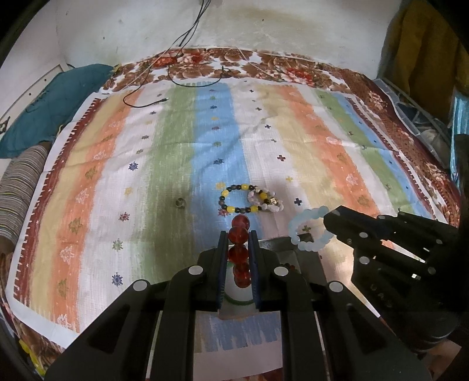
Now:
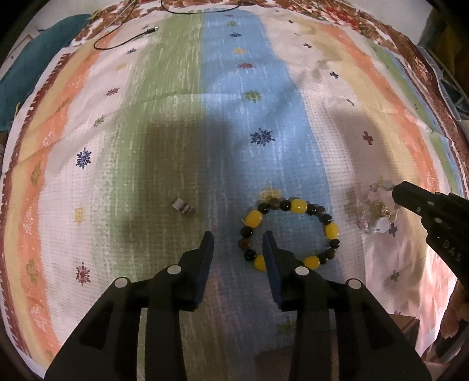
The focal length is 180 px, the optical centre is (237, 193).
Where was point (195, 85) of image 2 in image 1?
[190, 138]
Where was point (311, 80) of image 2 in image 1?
[251, 132]
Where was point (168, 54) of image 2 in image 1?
[176, 119]
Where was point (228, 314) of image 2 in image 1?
[197, 230]
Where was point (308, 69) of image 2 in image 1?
[252, 125]
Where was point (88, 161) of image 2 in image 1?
[136, 168]
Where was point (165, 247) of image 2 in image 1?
[173, 201]
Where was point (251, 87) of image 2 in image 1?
[217, 139]
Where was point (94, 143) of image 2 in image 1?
[140, 160]
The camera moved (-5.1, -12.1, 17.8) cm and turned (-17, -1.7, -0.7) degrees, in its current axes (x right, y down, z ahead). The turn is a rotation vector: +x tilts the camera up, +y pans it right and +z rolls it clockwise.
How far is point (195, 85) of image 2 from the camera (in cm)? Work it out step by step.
Match in image 1: (190, 138)
Lens distortion: too large to triangulate
Depth by eye ≈ 17.9 cm
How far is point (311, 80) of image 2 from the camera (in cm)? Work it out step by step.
Match in image 1: (251, 132)
Lens distortion: too large to triangulate
Depth by eye ≈ 19.3 cm
